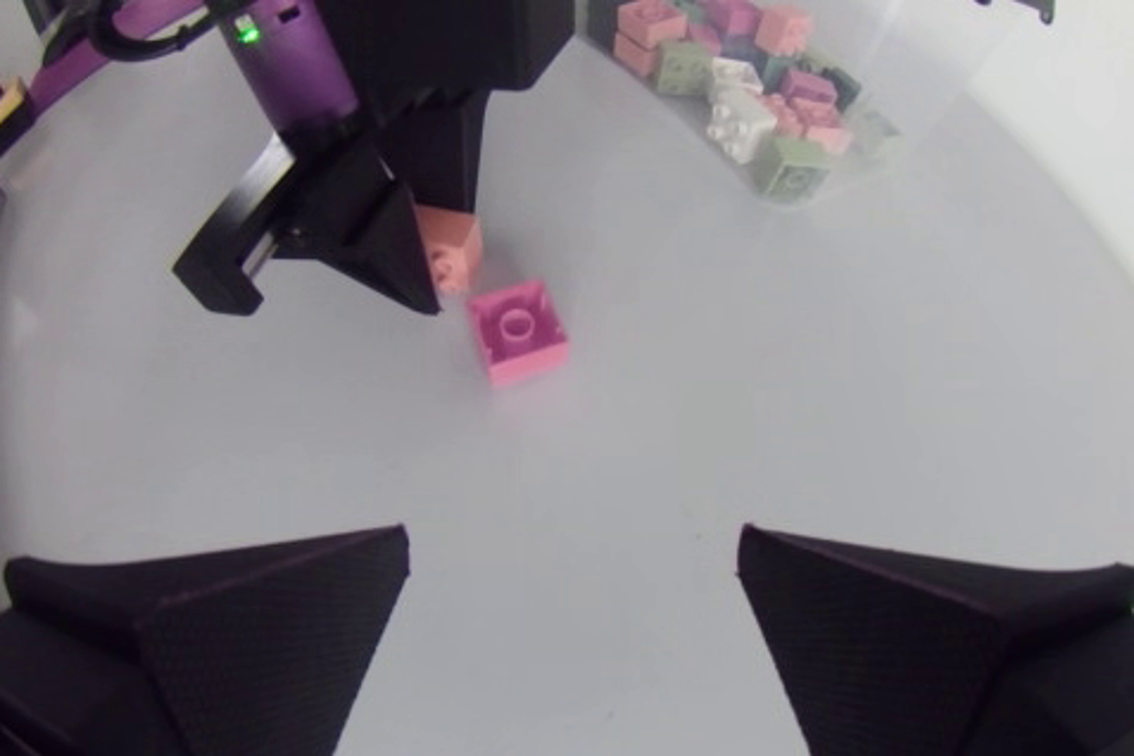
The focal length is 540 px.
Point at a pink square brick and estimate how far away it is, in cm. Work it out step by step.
Location: (519, 331)
Edge pixels: (480, 345), (557, 321)
Apparent size = √((557 - 480)² + (345 - 321)²) = 81 px
True size ≈ 3.1 cm
Depth = focal length · true size / apparent size = 540 · 3.1 / 81 = 20.7 cm
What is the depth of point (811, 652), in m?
0.079
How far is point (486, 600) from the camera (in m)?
0.183
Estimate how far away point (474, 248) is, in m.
0.220
